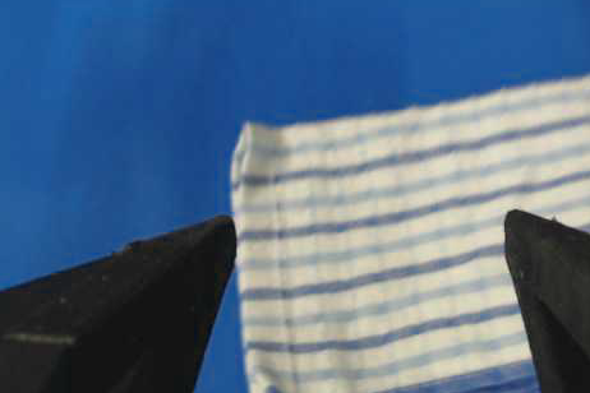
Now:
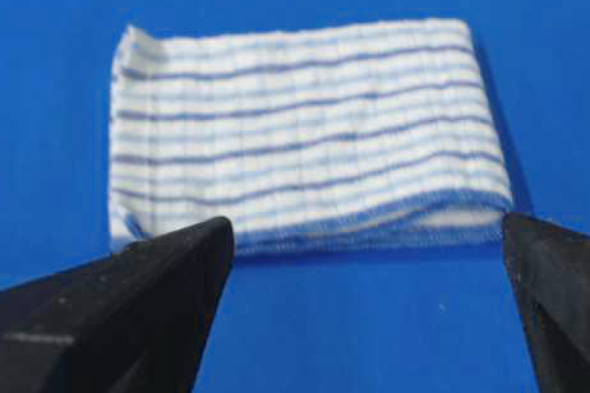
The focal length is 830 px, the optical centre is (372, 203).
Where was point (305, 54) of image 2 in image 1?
[445, 135]
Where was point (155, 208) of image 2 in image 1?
[296, 363]
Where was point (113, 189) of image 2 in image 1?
[248, 341]
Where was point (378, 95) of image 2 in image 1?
[535, 187]
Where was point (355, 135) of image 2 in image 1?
hidden
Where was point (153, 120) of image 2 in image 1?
[282, 237]
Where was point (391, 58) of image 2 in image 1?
[546, 134]
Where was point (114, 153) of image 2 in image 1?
[244, 289]
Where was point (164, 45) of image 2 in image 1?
[284, 135]
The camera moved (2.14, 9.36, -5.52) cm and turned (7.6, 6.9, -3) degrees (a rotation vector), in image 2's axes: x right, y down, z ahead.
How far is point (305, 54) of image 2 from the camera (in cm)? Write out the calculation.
In image 1: (445, 135)
Lens distortion: small
With the camera's turn undone = (445, 135) rotated by (-7.6, -6.9, 3) degrees = (345, 247)
Disparity in y = 247 - 54 = 193 px
Pixels from centre = 247 - 203 = 44 px
Depth = (focal length * move down - pixels from centre * move ahead) / disparity = (830 * 9.36 - 44 * (-5.52)) / 193 = (7768.8 - (-242.88)) / 193 = 8011.68 / 193 = 41.5 cm
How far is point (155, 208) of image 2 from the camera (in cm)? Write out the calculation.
In image 1: (296, 363)
Lens distortion: small
With the camera's turn undone = (296, 363) rotated by (-7.6, -6.9, 3) degrees = (177, 478)
Disparity in y = 478 - 208 = 270 px
Pixels from centre = 478 - 203 = 275 px
Depth = (focal length * move down - pixels from centre * move ahead) / disparity = (830 * 9.36 - 275 * (-5.52)) / 270 = (7768.8 - (-1518)) / 270 = 9286.8 / 270 = 34.4 cm
